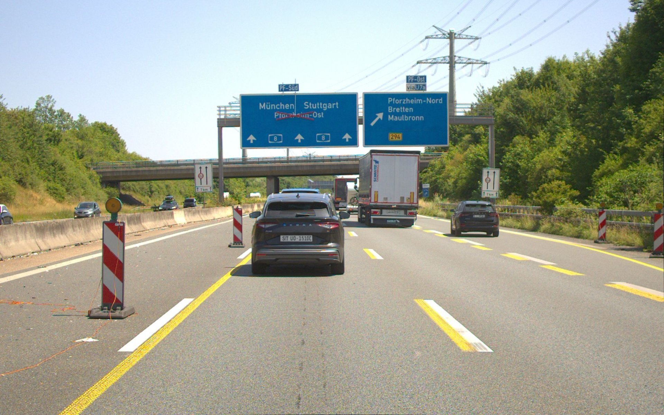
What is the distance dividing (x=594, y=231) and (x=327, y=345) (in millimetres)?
36834

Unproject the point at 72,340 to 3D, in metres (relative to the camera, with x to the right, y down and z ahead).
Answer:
(-2.66, 1.42, 12.29)

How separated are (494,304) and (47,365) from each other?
8190 mm

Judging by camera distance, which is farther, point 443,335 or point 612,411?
point 443,335

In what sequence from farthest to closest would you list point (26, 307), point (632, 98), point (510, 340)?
point (632, 98) > point (26, 307) > point (510, 340)

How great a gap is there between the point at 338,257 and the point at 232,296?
165 inches

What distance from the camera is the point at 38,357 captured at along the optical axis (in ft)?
36.4

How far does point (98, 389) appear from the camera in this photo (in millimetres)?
9212

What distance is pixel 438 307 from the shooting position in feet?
53.4

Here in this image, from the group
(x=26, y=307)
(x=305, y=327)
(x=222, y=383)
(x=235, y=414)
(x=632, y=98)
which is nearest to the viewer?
(x=235, y=414)

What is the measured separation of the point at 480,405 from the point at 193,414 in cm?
209

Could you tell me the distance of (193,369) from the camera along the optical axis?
10.4 metres

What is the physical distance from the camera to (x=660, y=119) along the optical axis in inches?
2174

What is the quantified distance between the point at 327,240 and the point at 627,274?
6.32 meters

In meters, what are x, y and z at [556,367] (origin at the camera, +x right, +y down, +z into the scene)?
(2.06, 1.49, 10.77)

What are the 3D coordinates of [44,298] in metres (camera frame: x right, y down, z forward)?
(-4.12, 1.37, 17.10)

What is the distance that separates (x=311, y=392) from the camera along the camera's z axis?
925 cm

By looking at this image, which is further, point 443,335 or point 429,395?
point 443,335

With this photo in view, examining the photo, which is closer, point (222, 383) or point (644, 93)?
point (222, 383)

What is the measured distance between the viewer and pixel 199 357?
1122 centimetres

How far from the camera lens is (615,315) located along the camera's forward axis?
15.8 metres

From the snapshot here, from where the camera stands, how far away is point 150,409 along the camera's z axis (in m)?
8.44

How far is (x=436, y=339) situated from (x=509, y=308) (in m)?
3.98
